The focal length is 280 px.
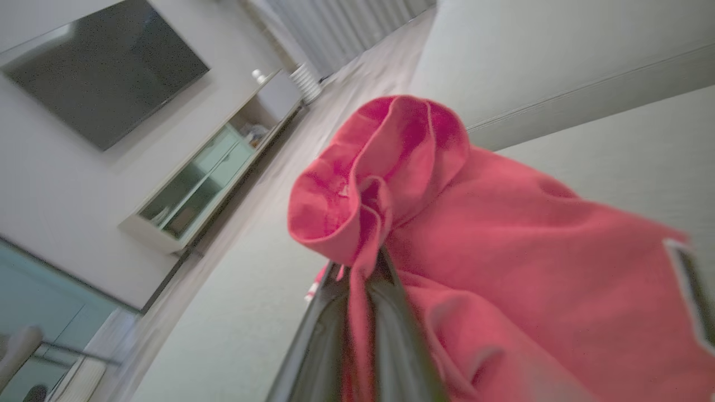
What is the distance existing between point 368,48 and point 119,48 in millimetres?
2458

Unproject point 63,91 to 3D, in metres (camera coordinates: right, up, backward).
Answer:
(-1.843, 0.822, -1.614)

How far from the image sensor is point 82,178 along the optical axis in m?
1.69

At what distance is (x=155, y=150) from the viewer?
2.05 m

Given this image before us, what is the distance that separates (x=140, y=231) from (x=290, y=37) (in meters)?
2.89

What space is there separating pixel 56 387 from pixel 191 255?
1287 mm

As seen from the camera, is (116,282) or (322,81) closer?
(116,282)

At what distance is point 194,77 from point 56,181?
1276 millimetres

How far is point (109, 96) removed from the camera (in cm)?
180.5

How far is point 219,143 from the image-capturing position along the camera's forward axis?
209.5 centimetres

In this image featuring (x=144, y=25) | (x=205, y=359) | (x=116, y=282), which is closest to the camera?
(x=205, y=359)

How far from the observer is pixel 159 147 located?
81.37 inches

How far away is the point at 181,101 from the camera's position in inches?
88.28

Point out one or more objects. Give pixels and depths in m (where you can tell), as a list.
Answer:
- TV [105, 67]: 1.808 m
- cabinet [212, 178]: 2.018 m
- garment [503, 252]

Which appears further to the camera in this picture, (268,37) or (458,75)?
(268,37)

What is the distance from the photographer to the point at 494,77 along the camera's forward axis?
0.42 meters

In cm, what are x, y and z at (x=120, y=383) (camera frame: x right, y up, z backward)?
(-128.3, -86.7, -142.1)

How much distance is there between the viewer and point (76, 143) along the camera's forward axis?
168.8 cm
